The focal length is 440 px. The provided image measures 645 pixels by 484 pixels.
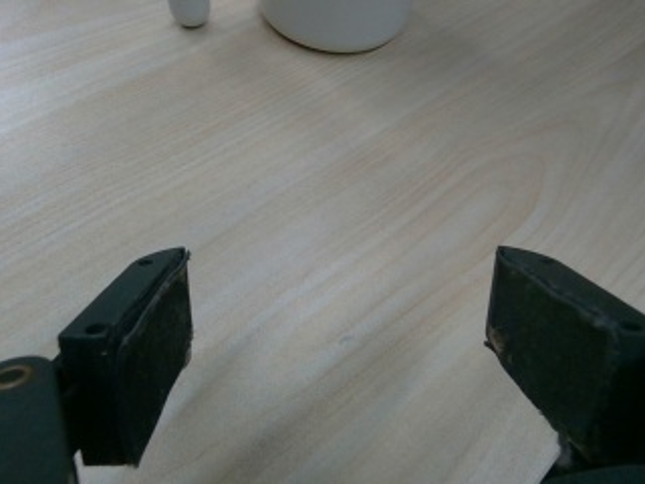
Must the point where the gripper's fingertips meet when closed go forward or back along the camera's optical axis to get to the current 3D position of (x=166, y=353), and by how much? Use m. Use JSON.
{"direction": "back", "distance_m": 0.034}

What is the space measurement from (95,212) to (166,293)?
75 mm

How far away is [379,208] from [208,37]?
0.368 feet

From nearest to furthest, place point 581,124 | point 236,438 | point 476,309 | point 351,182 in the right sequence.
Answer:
point 236,438 < point 476,309 < point 351,182 < point 581,124

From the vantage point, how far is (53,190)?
140 mm

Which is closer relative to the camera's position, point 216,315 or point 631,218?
point 216,315

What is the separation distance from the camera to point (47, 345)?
11.4cm

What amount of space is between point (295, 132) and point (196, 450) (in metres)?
0.11

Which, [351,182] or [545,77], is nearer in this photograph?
[351,182]

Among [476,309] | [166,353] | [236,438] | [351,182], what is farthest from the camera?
[351,182]

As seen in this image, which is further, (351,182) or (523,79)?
(523,79)

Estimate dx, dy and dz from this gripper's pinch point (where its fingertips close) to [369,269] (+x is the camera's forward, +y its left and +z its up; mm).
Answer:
(25, -9, -1)

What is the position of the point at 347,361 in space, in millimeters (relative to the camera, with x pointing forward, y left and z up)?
(123, -7, -34)

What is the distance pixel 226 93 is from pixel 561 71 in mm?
154

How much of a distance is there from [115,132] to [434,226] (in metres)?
0.12

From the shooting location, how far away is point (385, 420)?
0.12 meters

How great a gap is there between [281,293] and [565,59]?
184 mm

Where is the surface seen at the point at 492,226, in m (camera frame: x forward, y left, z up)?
(0.154, -0.059, 0.005)

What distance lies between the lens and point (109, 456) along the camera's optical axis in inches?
2.55

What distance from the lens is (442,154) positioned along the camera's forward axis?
169 mm

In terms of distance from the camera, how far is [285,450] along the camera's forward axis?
0.11 m

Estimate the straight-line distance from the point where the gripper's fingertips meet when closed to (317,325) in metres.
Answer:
0.02

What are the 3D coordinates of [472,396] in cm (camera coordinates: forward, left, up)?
(12.2, -4.1, -4.3)

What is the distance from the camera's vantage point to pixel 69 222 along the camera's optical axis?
134 millimetres

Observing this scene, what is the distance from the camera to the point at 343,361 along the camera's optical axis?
0.12 m

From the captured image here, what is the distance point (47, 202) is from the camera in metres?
0.14

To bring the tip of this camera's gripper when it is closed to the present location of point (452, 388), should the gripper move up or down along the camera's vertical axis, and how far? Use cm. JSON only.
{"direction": "down", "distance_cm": 3.3}
